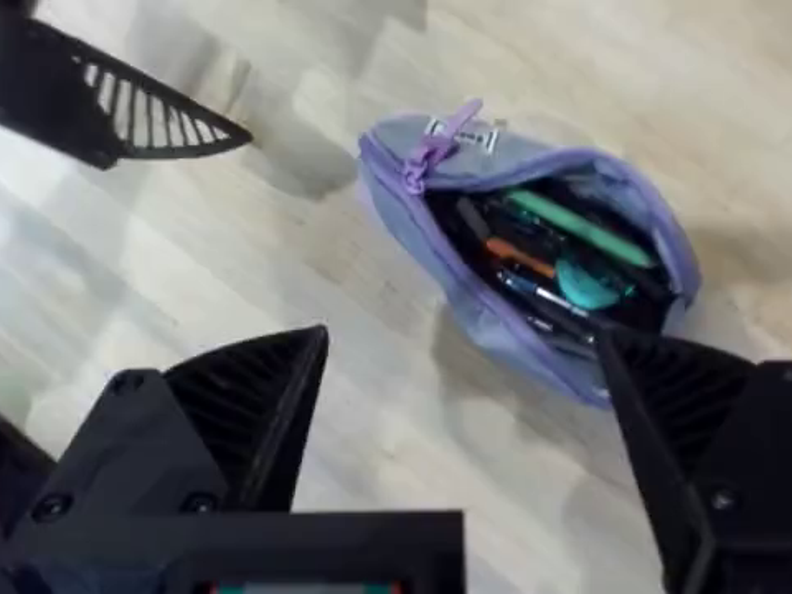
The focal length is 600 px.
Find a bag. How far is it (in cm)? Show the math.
Position in the image: (413, 208)
Opposite edges: (454, 309), (584, 147)
Size in pixels = √((584 − 454)² + (309 − 147)²) = 208 px
True size ≈ 10.7 cm
Depth = focal length × true size / size in pixels = 600 × 10.7 / 208 = 30.9 cm
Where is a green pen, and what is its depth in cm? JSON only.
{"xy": [581, 231], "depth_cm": 34.5}
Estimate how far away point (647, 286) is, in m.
0.344
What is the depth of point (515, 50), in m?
0.385
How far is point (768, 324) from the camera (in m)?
0.365
